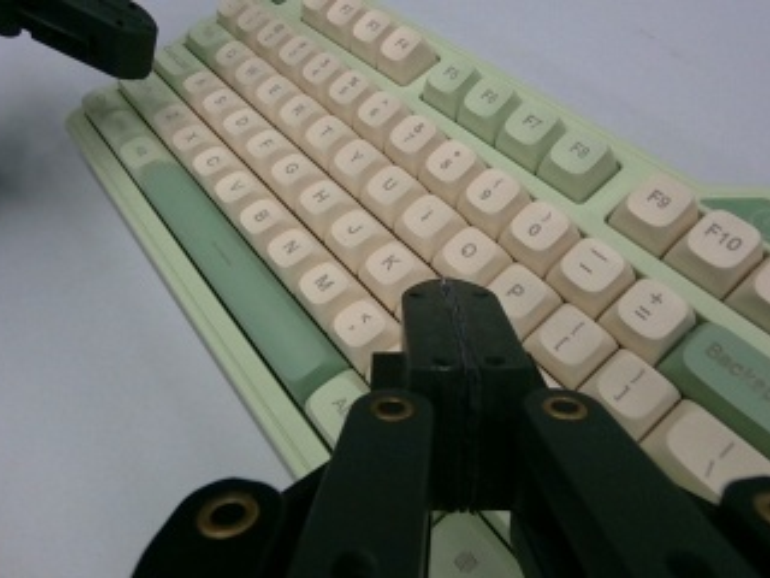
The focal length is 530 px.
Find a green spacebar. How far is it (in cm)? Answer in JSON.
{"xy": [299, 352], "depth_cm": 15.0}
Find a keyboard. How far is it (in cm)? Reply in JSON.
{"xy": [330, 162], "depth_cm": 18.7}
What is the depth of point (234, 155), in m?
0.203
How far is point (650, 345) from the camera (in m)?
0.130
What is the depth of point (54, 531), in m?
0.162
